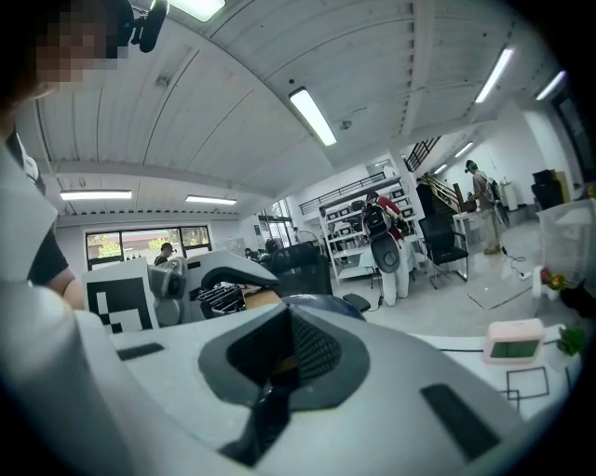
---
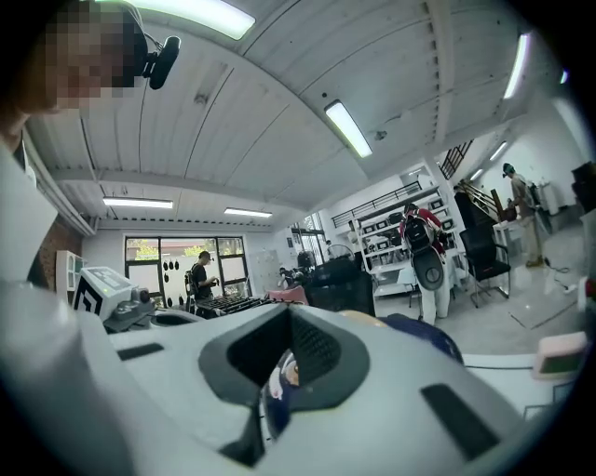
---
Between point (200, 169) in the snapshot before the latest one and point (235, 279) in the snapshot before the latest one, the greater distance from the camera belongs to point (200, 169) in the snapshot before the latest one.
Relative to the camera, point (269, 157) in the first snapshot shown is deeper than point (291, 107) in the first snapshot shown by 1.03 meters.
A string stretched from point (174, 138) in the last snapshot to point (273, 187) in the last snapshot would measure 1.99 meters.
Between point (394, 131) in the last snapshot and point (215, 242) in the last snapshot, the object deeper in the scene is point (215, 242) in the last snapshot.
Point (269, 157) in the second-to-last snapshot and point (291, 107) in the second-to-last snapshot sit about 1.11 meters from each other.
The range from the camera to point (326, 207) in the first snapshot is 3.30 meters.
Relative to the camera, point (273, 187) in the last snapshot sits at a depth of 2.90 meters.
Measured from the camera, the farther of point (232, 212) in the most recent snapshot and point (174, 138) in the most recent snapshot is point (232, 212) in the most recent snapshot.
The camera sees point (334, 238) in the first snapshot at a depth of 3.12 meters.
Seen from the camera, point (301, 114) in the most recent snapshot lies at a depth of 1.41 meters.
